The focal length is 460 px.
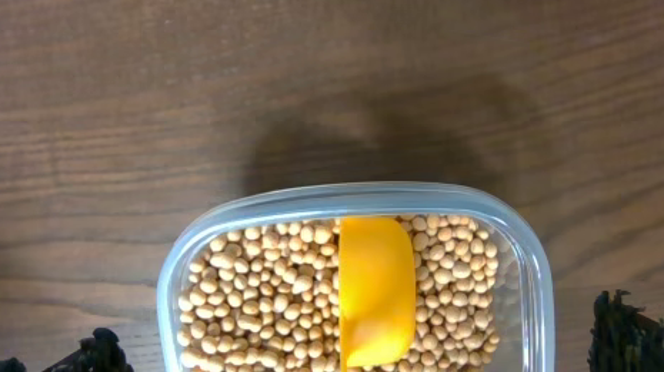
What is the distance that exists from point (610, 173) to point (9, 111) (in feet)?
1.09

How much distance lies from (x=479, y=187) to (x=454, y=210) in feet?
0.25

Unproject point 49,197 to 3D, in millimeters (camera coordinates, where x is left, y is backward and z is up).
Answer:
(161, -266, -7)

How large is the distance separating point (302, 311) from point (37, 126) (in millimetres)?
184

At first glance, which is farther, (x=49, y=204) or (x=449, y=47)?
(x=49, y=204)

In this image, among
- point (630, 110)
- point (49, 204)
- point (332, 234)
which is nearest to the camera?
point (332, 234)

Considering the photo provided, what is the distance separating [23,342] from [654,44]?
1.289ft

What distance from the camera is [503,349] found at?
21.1 cm

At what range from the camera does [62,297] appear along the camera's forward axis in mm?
274

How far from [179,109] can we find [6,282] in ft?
0.49

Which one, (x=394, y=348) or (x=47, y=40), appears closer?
(x=394, y=348)

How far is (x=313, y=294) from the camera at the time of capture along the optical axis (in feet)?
0.67

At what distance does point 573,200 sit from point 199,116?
208 millimetres

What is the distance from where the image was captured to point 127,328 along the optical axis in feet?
0.90

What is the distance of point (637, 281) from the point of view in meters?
0.25

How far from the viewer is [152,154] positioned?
0.849ft

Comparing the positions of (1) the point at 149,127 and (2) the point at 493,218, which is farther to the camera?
(1) the point at 149,127

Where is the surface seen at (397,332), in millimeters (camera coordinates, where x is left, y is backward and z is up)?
(-28, -196, -63)

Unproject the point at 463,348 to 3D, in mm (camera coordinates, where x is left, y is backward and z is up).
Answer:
(-62, -216, -77)

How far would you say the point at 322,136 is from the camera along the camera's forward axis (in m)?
0.25

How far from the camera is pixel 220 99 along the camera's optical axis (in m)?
0.25

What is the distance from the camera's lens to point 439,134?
0.25 meters

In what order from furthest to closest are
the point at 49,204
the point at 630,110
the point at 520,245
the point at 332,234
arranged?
the point at 49,204, the point at 630,110, the point at 332,234, the point at 520,245
